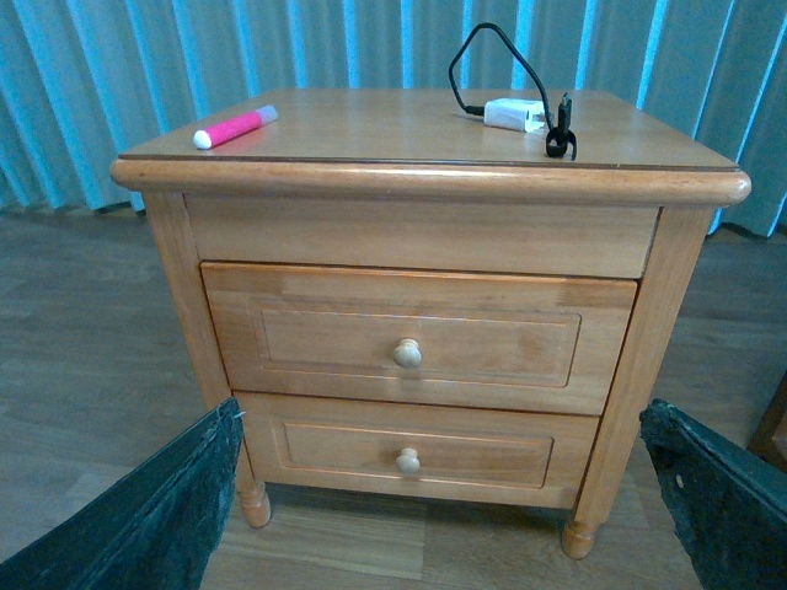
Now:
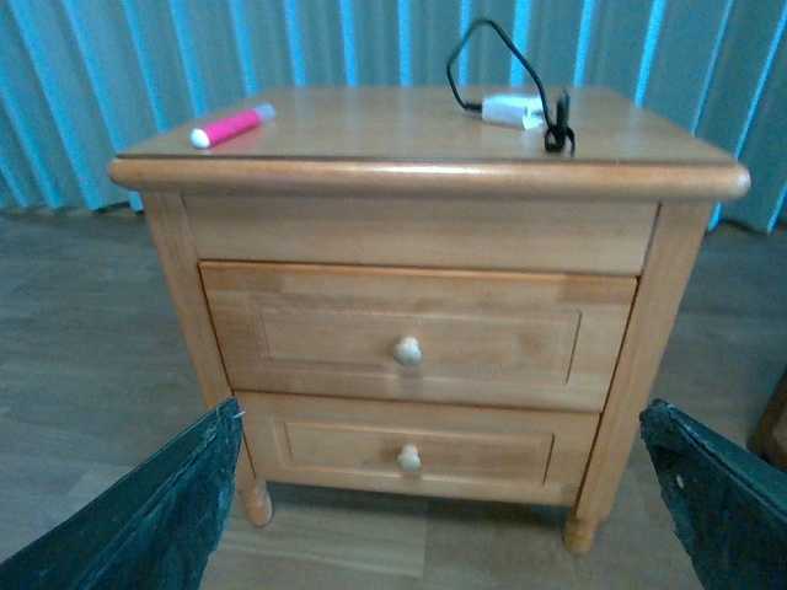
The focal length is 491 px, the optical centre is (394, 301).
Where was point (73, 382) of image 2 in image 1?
[72, 382]
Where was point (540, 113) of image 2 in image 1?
[541, 117]
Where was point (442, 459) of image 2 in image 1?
[441, 461]
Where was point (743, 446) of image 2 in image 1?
[743, 447]
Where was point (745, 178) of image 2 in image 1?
[746, 183]
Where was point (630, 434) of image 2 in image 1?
[629, 438]
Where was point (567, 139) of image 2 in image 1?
[569, 143]
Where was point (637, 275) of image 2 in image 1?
[637, 279]
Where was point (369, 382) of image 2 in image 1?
[369, 384]
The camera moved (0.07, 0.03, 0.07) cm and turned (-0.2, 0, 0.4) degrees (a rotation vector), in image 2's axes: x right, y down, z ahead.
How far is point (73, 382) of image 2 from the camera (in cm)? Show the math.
In image 1: (72, 382)
Lens distortion: small
With the camera's turn undone = (72, 382) rotated by (0.2, 0, -0.4) degrees = (73, 382)
Disparity in x = 73 - 73 = 0 px, too small to triangulate
Depth by eye ≈ 91.0 cm
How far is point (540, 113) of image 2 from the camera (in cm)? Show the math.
In image 1: (541, 117)
Lens distortion: small
With the camera's turn undone = (541, 117) rotated by (0.2, 0, -0.4) degrees = (540, 114)
Disparity in y = 114 - 113 = 1 px, too small to triangulate
Depth by eye ≈ 42.9 cm
